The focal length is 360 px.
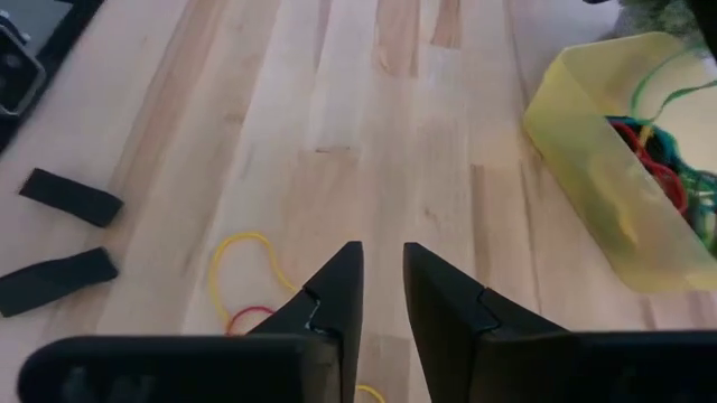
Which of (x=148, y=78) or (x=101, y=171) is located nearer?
(x=101, y=171)

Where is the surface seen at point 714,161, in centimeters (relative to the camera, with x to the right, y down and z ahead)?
(28.4, -3.0, 28.7)

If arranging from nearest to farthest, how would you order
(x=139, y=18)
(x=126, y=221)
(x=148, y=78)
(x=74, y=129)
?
(x=126, y=221) < (x=74, y=129) < (x=148, y=78) < (x=139, y=18)

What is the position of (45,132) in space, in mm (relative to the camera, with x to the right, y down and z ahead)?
(-211, -45, 245)

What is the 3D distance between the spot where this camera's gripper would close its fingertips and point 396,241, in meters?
0.14

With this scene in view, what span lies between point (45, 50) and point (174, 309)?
0.738 feet

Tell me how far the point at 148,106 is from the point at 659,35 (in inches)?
15.87

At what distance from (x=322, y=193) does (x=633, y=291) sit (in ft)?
0.77

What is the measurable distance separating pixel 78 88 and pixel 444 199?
28.0cm

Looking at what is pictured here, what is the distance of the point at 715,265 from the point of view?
0.20 m

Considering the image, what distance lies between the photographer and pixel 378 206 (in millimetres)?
259

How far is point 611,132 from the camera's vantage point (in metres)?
0.23

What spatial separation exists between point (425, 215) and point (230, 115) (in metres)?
0.16

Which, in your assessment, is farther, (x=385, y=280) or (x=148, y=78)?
(x=148, y=78)

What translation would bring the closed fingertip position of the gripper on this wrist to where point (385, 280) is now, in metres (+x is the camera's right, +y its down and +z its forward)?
(0.009, 0.034, 0.127)

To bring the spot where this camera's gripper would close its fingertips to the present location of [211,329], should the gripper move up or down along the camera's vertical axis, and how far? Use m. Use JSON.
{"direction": "down", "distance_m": 0.056}

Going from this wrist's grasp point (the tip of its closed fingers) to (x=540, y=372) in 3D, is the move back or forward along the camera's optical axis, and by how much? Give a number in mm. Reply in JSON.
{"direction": "back", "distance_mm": 63}

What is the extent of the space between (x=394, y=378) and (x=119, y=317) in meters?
0.16

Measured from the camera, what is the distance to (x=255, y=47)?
309 mm

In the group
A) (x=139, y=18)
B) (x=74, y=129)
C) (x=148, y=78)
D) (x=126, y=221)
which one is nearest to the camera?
(x=126, y=221)

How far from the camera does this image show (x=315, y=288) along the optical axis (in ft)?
0.24

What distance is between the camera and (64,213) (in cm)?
22.4

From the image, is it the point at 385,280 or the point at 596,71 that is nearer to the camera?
the point at 385,280

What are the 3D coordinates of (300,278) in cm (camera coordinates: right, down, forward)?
(-3.5, 4.9, 22.9)

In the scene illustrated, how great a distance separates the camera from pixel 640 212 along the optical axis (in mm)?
231

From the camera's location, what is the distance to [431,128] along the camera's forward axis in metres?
0.30

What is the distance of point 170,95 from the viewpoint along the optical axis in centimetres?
27.4
